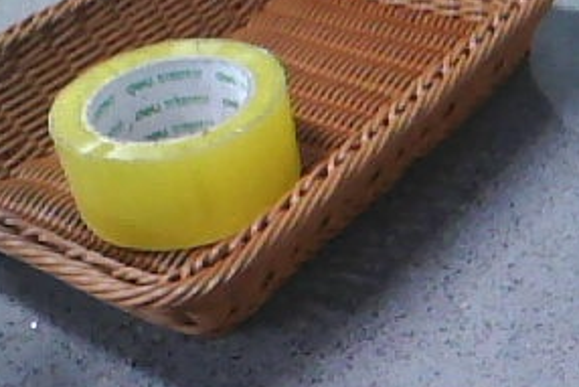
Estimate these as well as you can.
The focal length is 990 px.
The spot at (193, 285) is 65 millimeters above the table.
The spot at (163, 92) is 47 millimeters above the table.
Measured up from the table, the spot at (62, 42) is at 53 millimeters.
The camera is 296 millimeters above the table.
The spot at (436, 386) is 0 millimeters above the table.
